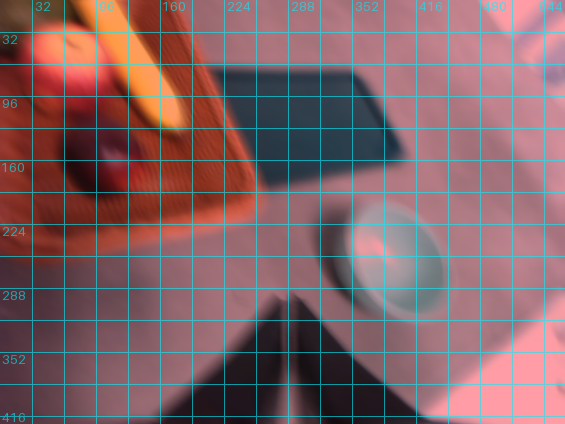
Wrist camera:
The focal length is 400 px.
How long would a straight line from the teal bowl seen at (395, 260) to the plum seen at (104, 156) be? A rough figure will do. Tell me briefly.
13 in or so.
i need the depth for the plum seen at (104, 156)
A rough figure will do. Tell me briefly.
12 in.
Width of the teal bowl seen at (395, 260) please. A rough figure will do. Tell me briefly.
I'd estimate 5 in.
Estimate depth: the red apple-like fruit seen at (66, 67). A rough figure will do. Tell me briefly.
Close to 12 in.
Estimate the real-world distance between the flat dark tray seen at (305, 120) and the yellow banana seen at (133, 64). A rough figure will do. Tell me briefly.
8 in
